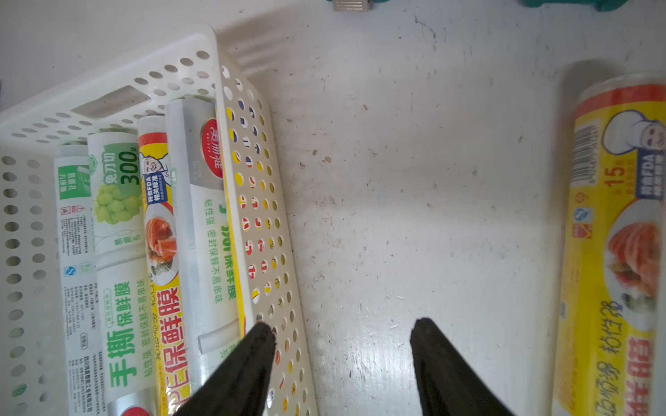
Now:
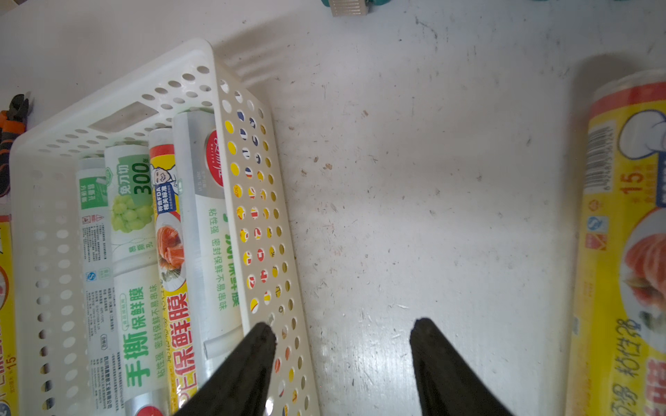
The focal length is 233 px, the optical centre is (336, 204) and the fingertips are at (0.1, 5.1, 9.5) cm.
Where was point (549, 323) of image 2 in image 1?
[538, 309]
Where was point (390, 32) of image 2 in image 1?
[390, 29]
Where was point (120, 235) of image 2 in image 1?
[104, 227]
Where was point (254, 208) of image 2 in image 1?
[254, 198]
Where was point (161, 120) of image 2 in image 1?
[152, 107]
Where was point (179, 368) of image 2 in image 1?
[169, 366]
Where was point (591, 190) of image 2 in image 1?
[578, 184]
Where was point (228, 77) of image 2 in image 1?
[229, 64]
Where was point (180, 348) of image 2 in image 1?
[170, 344]
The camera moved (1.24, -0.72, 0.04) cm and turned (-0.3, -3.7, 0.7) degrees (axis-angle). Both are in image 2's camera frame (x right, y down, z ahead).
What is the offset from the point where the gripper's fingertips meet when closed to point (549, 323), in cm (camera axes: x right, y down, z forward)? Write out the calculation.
In image 1: (538, 309)
Lens distortion: small
With the camera's turn undone = (538, 309) rotated by (0.3, 3.7, -0.7) degrees = (567, 311)
Shift in x = 567 - 549 = 18 px
Pixels from centre = 567 - 336 = 231 px
Depth = (focal length · move right - pixels from centre · move ahead) / shift = (233 · 1.24 - 231 · 0.04) / 18 = (288.92 - 9.24) / 18 = 279.68 / 18 = 15.5 cm
Right of the camera ≈ 14.1 cm
Down from the camera ≈ 7.5 cm
From the fingertips = (right, down, depth) - fingertips = (14.1, 7.5, 15.5) - (0.1, 5.1, 9.5) = (14.0, 2.4, 6.0) cm
Between the fingers? no
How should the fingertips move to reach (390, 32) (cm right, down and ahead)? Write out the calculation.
In image 1: (390, 29)
Lens distortion: small
With the camera's turn undone = (390, 29) rotated by (0.3, 3.7, -0.7) degrees = (404, 23)
Shift in x = 404 - 390 = 14 px
Pixels from centre = 404 - 336 = 68 px
Depth = (focal length · move right - pixels from centre · move ahead) / shift = (233 · 1.24 - 68 · 0.04) / 14 = (288.92 - 2.72) / 14 = 286.2 / 14 = 20.4 cm
Right of the camera ≈ 4.7 cm
Down from the camera ≈ -14.1 cm
From the fingertips = (right, down, depth) - fingertips = (4.7, -14.1, 20.4) - (0.1, 5.1, 9.5) = (4.6, -19.2, 10.9) cm
Between the fingers? no
